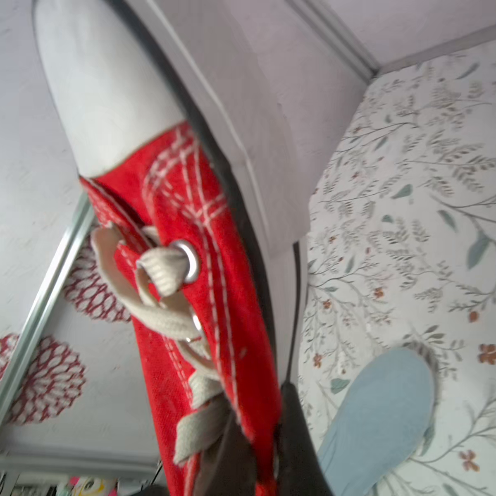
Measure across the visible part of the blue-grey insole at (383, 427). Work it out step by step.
True size ≈ 8.9 cm
Edge pixels: (340, 406), (417, 445)
Apparent size = √((417 − 340)² + (445 − 406)²) = 86 px
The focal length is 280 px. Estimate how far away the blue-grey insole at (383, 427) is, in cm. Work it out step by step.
Distance = focal length × true size ÷ apparent size = 280 × 8.9 ÷ 86 = 29.0 cm
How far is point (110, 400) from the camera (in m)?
0.638
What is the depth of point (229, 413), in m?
0.083
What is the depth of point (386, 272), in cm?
35.5
